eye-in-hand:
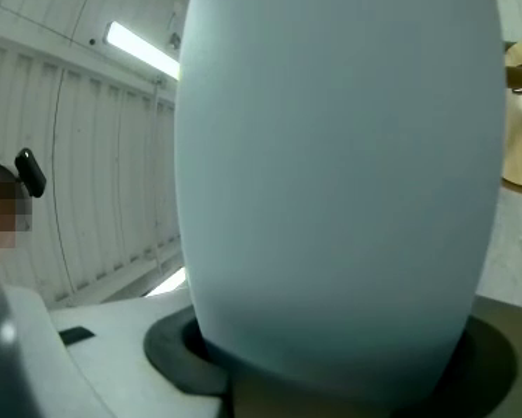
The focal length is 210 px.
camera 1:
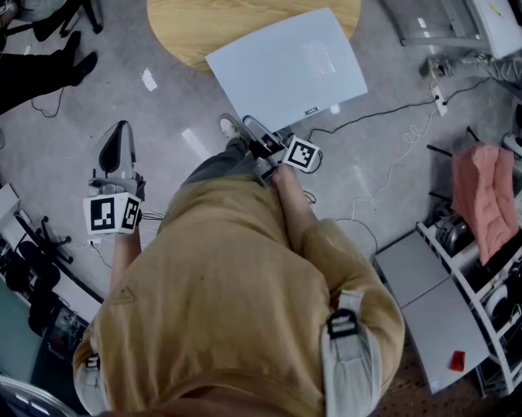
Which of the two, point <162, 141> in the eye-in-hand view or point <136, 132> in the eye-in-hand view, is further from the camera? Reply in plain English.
In terms of distance to the camera, between point <162, 141> in the eye-in-hand view and point <136, 132> in the eye-in-hand view the larger belongs to point <162, 141> in the eye-in-hand view.
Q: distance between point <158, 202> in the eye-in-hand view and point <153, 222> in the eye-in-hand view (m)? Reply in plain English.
The vector from point <158, 202> in the eye-in-hand view to point <153, 222> in the eye-in-hand view has a length of 0.26 m.
